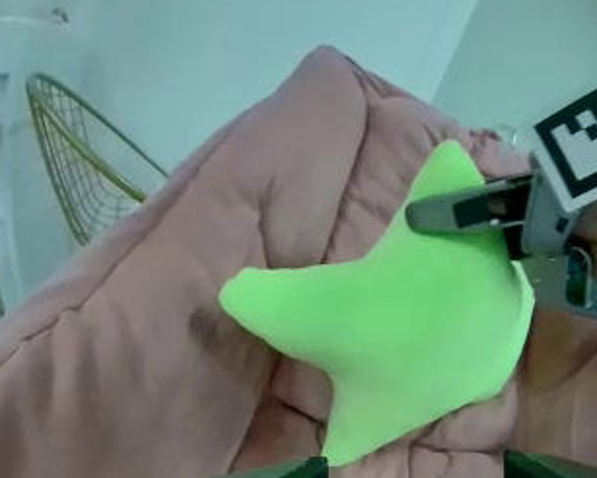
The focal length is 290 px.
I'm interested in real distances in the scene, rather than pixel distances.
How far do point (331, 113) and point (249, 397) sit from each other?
36.3 centimetres

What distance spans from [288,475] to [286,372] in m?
0.280

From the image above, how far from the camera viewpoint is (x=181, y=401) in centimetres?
18.3

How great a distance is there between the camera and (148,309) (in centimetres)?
19.7

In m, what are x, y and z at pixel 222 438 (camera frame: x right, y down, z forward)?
(-0.072, 0.154, 0.214)

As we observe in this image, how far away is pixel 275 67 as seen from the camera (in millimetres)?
858

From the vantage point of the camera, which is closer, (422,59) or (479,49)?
(422,59)

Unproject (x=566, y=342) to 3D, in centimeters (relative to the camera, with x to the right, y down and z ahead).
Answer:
(35.6, 12.8, 26.9)

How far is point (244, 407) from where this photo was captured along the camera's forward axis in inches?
9.63

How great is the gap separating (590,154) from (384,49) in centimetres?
94.9

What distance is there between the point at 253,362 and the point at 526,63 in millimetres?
1657

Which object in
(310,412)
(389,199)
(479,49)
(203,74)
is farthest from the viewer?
(479,49)

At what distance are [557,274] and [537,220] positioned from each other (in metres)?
0.050

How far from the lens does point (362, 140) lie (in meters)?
0.452

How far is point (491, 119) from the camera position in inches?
45.91

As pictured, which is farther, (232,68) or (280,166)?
(232,68)

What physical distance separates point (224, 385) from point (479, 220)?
0.236 metres

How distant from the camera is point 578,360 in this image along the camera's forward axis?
9.61 inches

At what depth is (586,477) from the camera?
31 millimetres

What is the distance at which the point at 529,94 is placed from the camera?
114.7 centimetres

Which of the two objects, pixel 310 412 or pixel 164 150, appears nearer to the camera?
pixel 310 412

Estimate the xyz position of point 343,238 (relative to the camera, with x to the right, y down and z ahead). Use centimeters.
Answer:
(6.0, -0.2, 41.2)

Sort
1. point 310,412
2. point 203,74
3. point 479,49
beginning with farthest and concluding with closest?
point 479,49, point 203,74, point 310,412
